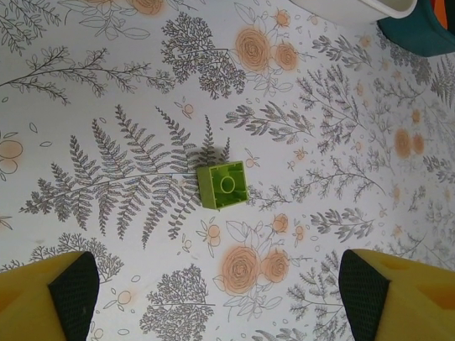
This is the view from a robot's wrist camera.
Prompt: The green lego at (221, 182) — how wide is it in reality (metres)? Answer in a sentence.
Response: The green lego at (221, 182) is approximately 0.036 metres in width.

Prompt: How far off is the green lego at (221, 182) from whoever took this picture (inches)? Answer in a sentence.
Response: The z-distance from the camera to the green lego at (221, 182) is 9.6 inches.

